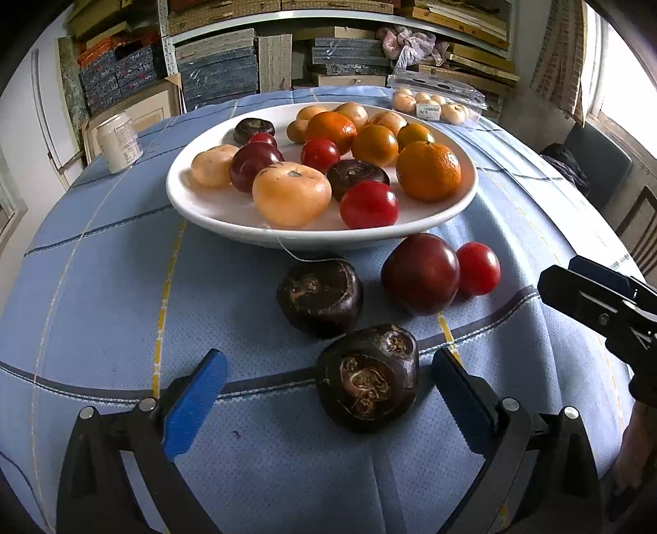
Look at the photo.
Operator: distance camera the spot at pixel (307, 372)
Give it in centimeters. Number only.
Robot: 11.3
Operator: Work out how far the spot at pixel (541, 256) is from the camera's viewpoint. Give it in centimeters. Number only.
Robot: 16.0
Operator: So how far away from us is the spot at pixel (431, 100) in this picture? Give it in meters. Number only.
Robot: 0.352
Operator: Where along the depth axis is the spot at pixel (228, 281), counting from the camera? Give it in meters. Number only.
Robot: 0.144
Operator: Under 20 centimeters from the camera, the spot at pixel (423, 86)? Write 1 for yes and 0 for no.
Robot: 0
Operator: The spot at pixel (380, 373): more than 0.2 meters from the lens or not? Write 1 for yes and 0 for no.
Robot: 0
